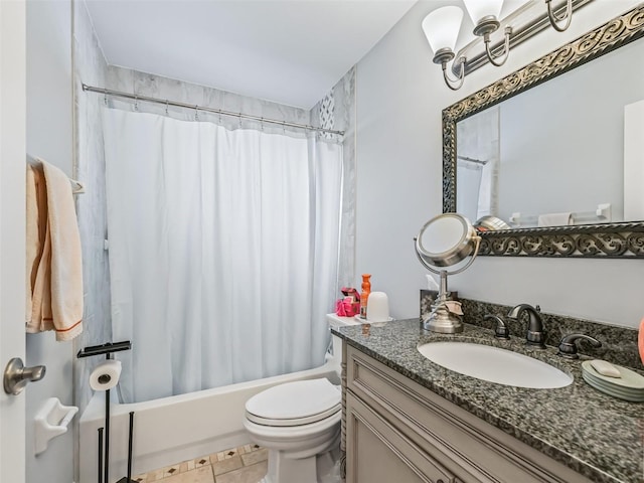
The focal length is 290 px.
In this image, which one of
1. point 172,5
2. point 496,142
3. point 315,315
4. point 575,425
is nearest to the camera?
point 575,425

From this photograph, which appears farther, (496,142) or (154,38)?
(154,38)

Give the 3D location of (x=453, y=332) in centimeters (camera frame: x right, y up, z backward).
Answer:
(48, -33, -107)

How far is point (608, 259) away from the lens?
0.82m

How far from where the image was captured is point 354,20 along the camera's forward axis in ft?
5.37

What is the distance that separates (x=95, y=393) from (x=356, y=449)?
5.07 feet

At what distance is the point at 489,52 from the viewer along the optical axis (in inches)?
39.2

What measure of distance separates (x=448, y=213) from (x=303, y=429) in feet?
3.63

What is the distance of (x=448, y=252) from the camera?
43.8 inches

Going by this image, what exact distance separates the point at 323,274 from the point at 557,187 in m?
1.44

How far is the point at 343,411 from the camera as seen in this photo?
3.65ft

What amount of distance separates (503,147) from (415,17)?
3.10 ft

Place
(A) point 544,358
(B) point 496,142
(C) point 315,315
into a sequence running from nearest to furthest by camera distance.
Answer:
(A) point 544,358, (B) point 496,142, (C) point 315,315

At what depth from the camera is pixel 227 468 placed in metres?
1.60

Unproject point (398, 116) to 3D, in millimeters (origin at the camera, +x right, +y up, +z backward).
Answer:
(432, 703, -1652)

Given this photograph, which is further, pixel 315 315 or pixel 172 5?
pixel 315 315

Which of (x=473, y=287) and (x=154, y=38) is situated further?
(x=154, y=38)

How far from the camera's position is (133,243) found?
1604 mm

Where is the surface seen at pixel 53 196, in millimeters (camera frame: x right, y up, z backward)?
(-813, 136, -893)

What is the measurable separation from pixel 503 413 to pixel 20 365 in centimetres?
95

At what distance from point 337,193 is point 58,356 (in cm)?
174

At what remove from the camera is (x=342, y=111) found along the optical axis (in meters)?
2.21

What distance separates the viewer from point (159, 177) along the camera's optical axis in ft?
5.46
